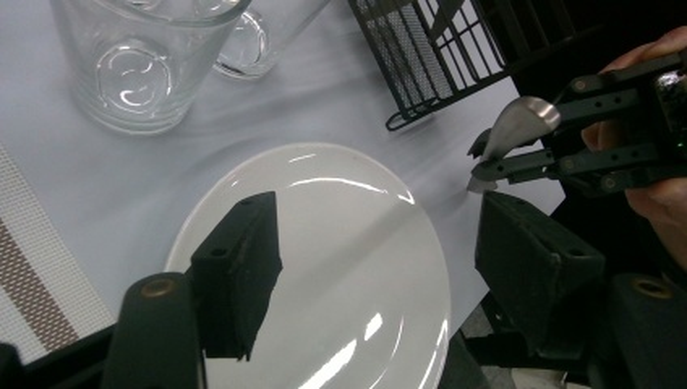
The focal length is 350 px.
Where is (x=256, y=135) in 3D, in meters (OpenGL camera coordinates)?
(-0.058, 0.039, -0.234)

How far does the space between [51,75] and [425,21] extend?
0.284 metres

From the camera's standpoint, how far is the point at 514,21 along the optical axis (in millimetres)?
197

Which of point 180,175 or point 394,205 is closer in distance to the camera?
point 180,175

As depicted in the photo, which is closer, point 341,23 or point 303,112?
point 303,112

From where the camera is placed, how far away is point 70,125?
0.577 feet

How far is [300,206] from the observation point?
23.0cm

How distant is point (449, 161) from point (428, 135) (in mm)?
35

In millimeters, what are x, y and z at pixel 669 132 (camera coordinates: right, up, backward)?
(172, 33, -184)

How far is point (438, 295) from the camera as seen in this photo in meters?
0.270

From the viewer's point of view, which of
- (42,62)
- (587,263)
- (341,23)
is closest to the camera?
(587,263)

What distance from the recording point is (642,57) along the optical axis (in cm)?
19.9

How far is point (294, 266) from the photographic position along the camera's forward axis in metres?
0.222

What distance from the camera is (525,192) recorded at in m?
0.412

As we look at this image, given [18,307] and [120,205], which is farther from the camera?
[120,205]

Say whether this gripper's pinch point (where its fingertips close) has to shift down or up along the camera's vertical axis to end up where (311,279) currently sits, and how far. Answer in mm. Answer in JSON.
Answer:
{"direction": "down", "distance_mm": 48}

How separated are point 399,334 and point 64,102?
250mm

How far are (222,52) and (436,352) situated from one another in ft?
0.836

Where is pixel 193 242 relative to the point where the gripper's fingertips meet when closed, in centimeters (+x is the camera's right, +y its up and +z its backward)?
(-8.6, -1.7, -6.5)

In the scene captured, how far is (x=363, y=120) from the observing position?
29.2cm

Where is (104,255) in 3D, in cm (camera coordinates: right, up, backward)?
(-11.9, -3.0, -17.4)

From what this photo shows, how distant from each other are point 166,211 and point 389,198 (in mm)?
152

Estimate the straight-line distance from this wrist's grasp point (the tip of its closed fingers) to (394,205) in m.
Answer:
0.157

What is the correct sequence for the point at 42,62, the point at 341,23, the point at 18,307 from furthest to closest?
the point at 341,23 > the point at 42,62 > the point at 18,307

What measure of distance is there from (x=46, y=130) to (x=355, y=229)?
18.3 centimetres

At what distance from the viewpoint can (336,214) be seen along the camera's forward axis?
0.245m

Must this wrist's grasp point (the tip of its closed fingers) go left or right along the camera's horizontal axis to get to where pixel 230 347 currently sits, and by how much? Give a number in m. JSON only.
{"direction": "left", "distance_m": 0.033}
